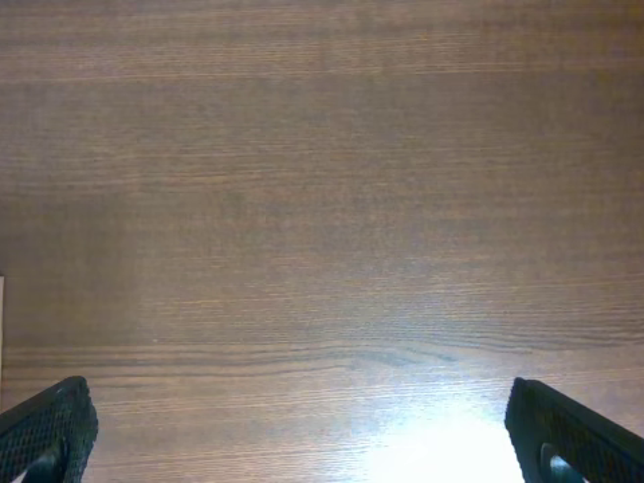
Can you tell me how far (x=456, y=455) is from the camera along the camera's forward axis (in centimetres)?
41.0

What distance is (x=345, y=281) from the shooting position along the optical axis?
404 millimetres

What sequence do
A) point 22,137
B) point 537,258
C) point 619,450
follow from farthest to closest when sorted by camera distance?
point 537,258 > point 22,137 > point 619,450

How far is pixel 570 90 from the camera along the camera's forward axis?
44.2 cm

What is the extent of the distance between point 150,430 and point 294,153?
0.915 ft

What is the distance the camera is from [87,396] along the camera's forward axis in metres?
0.089

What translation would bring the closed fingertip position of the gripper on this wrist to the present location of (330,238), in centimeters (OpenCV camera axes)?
(1.2, -3.8, 31.0)

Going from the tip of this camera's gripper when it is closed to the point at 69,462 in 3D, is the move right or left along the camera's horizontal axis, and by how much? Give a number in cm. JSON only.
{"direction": "left", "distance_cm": 4.6}

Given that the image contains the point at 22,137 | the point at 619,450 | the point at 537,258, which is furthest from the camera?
the point at 537,258

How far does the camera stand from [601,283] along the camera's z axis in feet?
1.432

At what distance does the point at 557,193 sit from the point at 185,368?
390 mm

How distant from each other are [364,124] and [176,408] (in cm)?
31.1

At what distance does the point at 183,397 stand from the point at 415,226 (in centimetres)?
26.3

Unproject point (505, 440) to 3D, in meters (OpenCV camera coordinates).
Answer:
(0.173, 0.189, 0.417)

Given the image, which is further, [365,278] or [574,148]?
[574,148]

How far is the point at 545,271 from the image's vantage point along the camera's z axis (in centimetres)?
43.0

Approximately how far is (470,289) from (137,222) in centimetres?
31.4

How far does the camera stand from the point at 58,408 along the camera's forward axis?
0.259 ft

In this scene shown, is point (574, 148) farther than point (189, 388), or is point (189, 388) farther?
point (574, 148)

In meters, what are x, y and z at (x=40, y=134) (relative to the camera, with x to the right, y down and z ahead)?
(-0.251, -0.095, 0.376)

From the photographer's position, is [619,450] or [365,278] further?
[365,278]

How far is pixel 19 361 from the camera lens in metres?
0.365

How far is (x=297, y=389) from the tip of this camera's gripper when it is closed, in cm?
31.6

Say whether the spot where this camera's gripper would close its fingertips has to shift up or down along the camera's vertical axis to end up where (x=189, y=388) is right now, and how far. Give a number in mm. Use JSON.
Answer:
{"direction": "down", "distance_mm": 96}

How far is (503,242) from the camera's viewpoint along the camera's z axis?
1.396ft

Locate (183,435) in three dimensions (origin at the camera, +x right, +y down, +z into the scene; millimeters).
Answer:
(-123, 172, 380)

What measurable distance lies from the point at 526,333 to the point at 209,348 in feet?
0.981
